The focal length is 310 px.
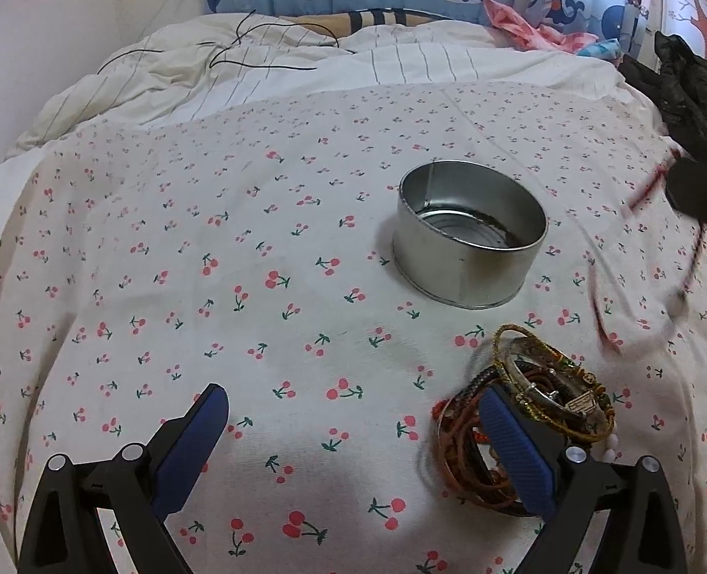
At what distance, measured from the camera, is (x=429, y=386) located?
156 millimetres

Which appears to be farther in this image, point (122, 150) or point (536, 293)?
point (122, 150)

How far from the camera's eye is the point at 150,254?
8.83 inches

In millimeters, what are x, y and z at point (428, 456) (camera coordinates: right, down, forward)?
(35, 78, 126)

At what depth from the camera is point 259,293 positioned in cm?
20.0

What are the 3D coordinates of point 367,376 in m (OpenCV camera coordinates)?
(0.008, 0.048, 0.163)

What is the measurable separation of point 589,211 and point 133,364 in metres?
0.40

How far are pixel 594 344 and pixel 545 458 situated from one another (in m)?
0.14

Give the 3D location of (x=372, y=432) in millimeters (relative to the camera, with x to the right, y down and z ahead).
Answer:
(9, 69, 137)

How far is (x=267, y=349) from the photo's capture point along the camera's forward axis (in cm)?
17.7

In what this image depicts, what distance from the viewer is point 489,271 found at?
160 millimetres

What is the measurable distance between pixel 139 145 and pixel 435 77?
567 millimetres

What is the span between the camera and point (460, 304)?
184 mm

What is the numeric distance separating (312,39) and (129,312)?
2.890 feet

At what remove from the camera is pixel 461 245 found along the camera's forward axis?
15.3 cm

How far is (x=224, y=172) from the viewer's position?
0.28 m

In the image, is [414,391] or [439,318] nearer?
[414,391]

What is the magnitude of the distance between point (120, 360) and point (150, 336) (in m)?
0.03

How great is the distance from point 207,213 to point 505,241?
0.25 metres

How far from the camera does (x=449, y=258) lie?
0.16 meters

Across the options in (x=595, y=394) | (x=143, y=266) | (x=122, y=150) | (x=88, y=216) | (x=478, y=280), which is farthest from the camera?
(x=122, y=150)

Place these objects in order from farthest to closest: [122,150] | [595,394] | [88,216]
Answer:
1. [122,150]
2. [88,216]
3. [595,394]

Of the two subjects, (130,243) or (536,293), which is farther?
(130,243)
